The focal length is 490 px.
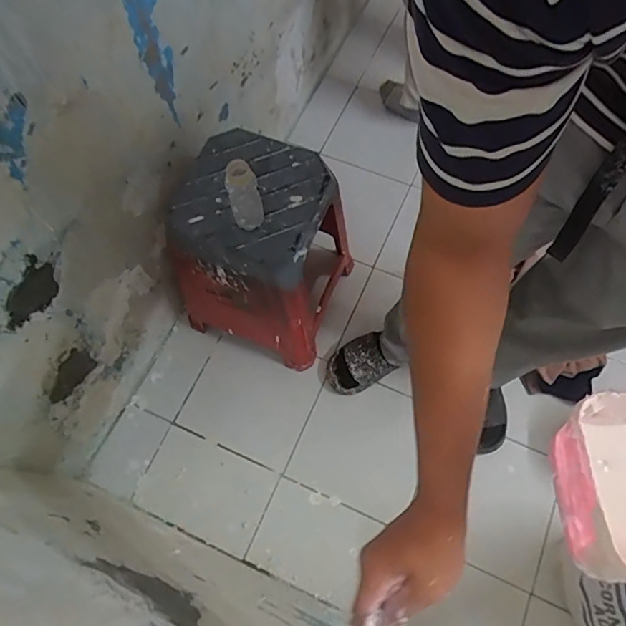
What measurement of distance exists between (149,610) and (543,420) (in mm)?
1014

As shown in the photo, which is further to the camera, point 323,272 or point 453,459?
point 323,272

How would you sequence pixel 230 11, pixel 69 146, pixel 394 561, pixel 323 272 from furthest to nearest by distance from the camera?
pixel 323 272
pixel 230 11
pixel 69 146
pixel 394 561

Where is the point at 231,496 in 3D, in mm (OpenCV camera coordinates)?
(-191, 429, 1148)

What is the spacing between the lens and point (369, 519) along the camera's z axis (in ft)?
3.745

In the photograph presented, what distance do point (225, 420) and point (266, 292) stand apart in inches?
16.54

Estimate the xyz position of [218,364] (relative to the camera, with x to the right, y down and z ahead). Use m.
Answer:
(-0.249, 0.134, 1.284)

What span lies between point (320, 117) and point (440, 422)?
1527 millimetres

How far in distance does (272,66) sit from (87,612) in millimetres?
1294

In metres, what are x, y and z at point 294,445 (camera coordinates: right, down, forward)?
(-0.045, 0.324, 1.198)

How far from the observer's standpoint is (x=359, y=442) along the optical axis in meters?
1.197

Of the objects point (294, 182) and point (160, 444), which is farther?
point (160, 444)

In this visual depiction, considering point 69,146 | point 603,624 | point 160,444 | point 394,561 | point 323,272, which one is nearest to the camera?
point 394,561

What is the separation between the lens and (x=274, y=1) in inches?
47.18

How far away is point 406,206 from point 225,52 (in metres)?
0.661

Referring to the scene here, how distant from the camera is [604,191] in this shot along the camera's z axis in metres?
0.547

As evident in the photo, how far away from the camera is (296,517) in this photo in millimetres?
1131

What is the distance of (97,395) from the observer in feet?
3.507

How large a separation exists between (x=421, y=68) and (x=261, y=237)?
62.6 centimetres

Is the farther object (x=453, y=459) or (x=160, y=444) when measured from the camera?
(x=160, y=444)

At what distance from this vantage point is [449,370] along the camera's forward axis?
41.5 cm

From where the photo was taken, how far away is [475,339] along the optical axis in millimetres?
420

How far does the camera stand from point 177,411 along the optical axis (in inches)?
48.02
